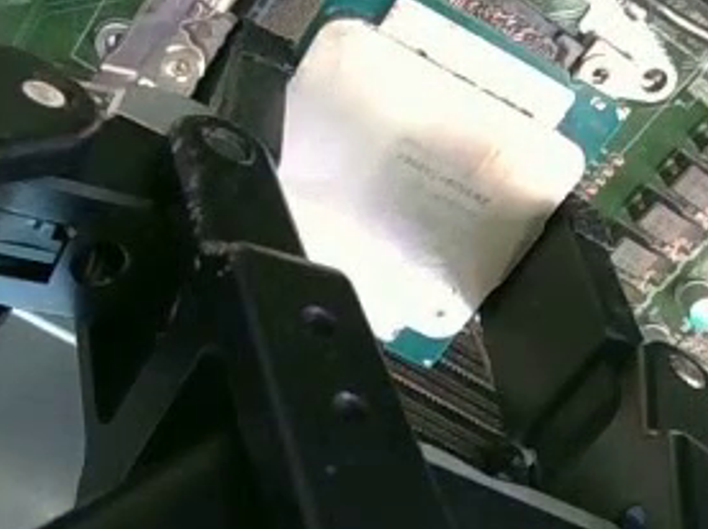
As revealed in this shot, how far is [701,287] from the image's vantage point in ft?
0.76

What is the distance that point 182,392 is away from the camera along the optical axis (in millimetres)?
93

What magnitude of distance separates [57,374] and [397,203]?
0.11m

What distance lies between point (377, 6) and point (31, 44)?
0.318ft

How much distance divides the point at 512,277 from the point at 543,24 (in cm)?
6.9

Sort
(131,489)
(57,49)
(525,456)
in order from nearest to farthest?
(131,489) < (525,456) < (57,49)

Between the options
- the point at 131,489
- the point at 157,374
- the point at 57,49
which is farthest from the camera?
the point at 57,49

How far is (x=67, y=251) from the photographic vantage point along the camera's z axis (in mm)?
107

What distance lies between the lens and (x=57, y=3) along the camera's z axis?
19.9 cm

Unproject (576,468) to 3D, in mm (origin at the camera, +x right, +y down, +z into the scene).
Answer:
(26, 24, 122)

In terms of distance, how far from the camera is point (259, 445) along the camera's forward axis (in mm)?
78

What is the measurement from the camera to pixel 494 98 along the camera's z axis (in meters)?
0.14

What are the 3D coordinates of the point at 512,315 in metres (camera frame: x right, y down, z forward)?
(0.024, 0.007, 0.152)

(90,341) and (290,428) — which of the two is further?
(90,341)

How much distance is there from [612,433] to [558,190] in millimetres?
41

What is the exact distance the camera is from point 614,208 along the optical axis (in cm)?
22.5

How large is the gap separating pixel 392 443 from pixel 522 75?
7.5 cm

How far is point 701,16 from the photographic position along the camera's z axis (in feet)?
0.66

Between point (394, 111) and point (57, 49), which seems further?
point (57, 49)

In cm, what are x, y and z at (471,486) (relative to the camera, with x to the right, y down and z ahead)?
(1.1, 2.0, 9.3)

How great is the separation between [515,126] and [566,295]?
0.97 inches

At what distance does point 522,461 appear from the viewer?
13.8 centimetres

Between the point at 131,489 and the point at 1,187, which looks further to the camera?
the point at 1,187
